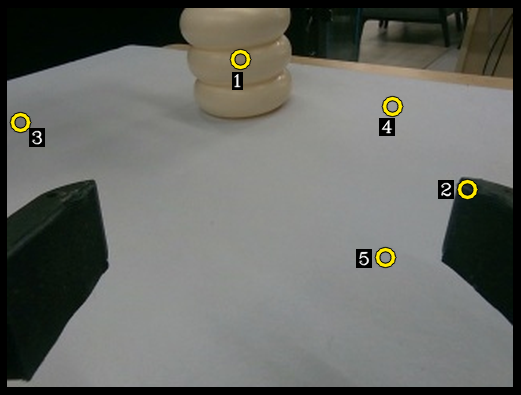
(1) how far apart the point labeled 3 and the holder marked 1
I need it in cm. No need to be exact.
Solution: 28 centimetres
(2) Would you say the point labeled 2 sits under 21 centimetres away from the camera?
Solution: yes
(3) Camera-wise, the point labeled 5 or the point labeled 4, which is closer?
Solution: the point labeled 5
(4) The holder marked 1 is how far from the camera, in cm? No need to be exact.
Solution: 30 centimetres
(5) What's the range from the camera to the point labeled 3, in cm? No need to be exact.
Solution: 39 centimetres
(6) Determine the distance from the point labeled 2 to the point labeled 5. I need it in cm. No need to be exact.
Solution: 10 centimetres
